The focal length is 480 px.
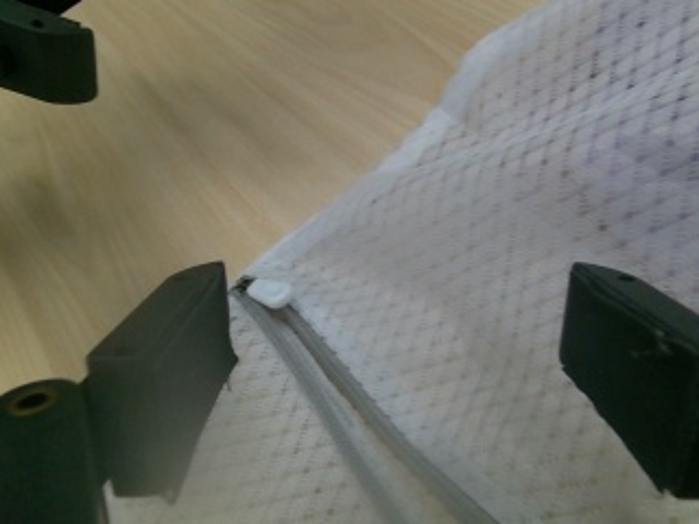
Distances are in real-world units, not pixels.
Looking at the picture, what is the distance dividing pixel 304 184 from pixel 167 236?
0.07 meters

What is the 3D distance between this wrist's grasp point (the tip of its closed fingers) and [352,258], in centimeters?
7.4

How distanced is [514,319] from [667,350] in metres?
0.08

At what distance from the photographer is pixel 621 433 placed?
0.258 feet

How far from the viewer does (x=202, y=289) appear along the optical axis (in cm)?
8.6

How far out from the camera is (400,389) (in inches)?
6.04

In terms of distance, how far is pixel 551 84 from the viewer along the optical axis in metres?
0.17

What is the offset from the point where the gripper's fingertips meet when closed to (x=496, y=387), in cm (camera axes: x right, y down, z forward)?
(3.5, 3.2, 3.1)

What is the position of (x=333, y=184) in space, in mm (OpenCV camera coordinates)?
(-7, -34, 208)

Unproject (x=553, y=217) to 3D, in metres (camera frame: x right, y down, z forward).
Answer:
(0.067, -0.015, 0.156)

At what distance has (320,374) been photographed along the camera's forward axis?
16.8 cm

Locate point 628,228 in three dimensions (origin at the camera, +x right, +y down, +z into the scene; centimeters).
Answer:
(8.6, -1.1, 14.6)

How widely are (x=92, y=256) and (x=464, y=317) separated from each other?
0.18 meters

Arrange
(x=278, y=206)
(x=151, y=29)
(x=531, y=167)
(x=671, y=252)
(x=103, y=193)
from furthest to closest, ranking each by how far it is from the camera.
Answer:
(x=151, y=29), (x=103, y=193), (x=278, y=206), (x=531, y=167), (x=671, y=252)

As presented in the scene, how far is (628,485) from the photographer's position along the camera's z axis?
120mm

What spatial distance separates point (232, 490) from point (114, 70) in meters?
0.27

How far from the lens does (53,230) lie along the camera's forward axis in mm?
245

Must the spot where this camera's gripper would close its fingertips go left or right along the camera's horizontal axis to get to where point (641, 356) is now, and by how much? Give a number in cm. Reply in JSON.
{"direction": "right", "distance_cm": 3.5}

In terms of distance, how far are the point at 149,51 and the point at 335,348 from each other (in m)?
0.24

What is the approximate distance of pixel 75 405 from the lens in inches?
2.41

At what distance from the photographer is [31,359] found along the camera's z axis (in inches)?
8.22

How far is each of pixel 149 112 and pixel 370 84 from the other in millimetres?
130

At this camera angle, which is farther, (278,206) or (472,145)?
(278,206)

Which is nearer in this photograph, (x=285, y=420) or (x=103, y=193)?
(x=285, y=420)

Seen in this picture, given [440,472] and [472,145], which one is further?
[472,145]

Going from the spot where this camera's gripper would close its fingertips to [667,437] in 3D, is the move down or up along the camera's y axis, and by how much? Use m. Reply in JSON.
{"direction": "down", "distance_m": 0.019}

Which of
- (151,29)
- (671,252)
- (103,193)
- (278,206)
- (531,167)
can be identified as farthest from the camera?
(151,29)
